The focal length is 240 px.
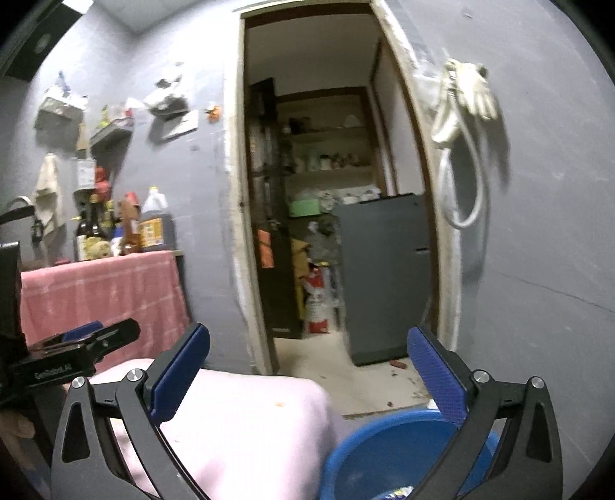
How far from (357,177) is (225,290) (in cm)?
159.2

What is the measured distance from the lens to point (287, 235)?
5.338 ft

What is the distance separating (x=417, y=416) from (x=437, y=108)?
0.822 metres

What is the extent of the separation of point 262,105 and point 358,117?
35.12 inches

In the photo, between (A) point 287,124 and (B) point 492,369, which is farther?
(A) point 287,124

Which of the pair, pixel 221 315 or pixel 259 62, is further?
pixel 259 62

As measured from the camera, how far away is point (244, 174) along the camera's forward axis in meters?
0.798

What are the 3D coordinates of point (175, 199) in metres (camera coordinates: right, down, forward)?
(-0.488, -0.216, 0.777)

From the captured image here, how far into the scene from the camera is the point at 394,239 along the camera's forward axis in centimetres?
107.8

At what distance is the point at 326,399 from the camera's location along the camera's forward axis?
1.074 ft

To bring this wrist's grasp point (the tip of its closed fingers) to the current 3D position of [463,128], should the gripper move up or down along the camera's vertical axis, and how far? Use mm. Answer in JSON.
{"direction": "up", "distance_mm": 415}

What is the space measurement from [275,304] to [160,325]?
3.553ft

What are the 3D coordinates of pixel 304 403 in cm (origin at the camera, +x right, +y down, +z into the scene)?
(-0.1, 21.3, 29.6)

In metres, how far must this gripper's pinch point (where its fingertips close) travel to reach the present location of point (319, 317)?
1.603

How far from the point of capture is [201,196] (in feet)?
2.521

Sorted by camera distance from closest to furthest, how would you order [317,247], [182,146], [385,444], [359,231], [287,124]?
[385,444] → [182,146] → [359,231] → [317,247] → [287,124]

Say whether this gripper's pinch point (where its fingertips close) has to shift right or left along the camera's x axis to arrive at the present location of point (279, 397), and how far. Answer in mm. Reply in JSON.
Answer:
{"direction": "left", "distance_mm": 40}

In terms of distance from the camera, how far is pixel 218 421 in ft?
0.831

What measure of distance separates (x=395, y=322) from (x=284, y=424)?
3.273ft

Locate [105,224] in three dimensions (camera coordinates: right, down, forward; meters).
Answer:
(-0.817, -0.130, 0.702)

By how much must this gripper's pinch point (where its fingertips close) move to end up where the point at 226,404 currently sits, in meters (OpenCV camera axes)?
(-0.121, 0.190, 0.167)

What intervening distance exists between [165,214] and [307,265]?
3.746ft

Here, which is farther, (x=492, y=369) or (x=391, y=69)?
(x=391, y=69)

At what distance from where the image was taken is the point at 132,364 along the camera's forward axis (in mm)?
382

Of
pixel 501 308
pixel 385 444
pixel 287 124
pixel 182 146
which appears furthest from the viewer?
pixel 287 124

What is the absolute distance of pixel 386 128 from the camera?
1.656m

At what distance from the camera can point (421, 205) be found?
106.3 cm
